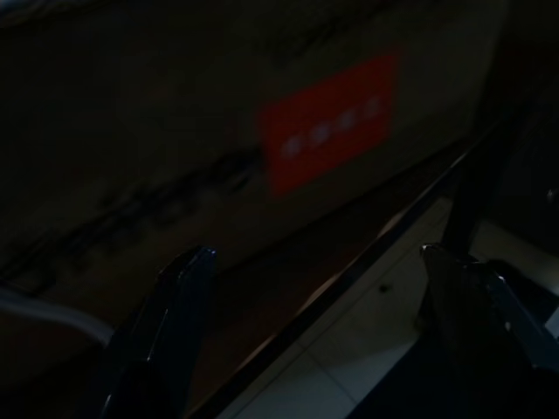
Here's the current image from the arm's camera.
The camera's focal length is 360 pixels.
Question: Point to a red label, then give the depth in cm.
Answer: (327, 121), 21.1 centimetres

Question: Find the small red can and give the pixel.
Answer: No small red can in this image

